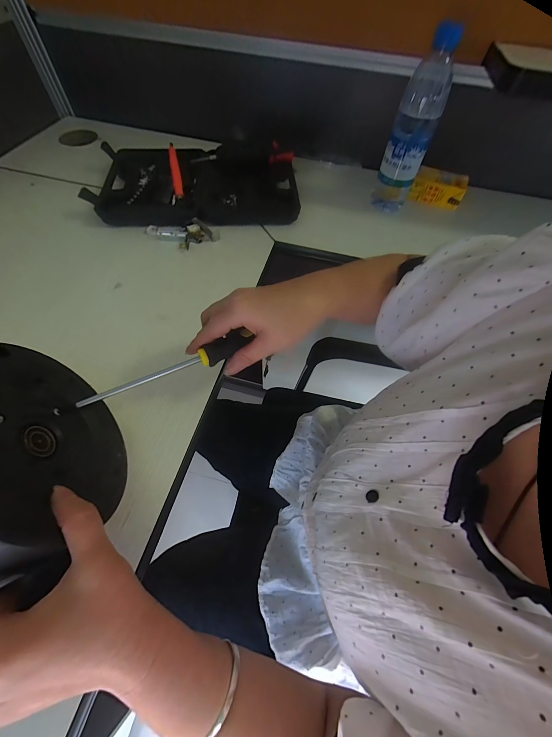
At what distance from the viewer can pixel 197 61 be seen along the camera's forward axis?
51.7cm

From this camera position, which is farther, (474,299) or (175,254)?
(175,254)

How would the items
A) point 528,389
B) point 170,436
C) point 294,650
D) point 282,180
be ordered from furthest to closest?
point 282,180 → point 294,650 → point 170,436 → point 528,389

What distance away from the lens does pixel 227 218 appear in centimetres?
50.3

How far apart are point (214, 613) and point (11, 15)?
112.5 centimetres

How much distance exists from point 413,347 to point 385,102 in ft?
1.667

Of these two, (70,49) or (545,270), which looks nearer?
(545,270)

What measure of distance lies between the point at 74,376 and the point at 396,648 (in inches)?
12.52

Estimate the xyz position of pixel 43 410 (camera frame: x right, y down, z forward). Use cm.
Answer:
(-18.0, 3.2, 21.8)

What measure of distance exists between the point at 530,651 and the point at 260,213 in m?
0.566

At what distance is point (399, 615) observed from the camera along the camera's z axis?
0.178m

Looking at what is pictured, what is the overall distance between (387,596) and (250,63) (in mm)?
780

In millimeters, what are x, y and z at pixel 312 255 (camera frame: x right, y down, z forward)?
(62, -191, 477)

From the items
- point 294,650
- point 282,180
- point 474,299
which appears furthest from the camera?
point 282,180

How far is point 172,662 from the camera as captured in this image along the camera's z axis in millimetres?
181

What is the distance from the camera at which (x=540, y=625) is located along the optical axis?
13.0cm

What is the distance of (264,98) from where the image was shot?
1.774 ft

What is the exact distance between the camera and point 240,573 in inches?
17.74

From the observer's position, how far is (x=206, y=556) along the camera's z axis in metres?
0.484

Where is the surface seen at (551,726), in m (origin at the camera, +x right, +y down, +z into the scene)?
(0.118, 0.153, 0.121)

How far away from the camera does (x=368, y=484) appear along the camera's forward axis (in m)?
0.248

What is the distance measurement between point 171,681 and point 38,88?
105.4cm

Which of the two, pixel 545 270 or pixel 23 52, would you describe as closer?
pixel 545 270
